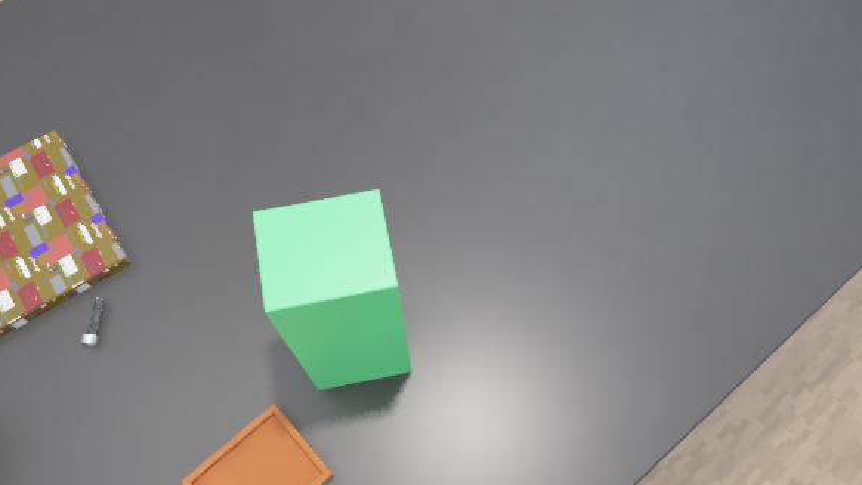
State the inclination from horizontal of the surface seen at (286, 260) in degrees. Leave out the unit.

0

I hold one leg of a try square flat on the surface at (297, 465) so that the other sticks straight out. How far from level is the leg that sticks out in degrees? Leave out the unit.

90

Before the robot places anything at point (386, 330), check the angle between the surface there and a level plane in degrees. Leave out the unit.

90

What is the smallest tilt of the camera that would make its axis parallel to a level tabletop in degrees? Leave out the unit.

67

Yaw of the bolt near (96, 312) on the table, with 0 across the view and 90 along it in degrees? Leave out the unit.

86

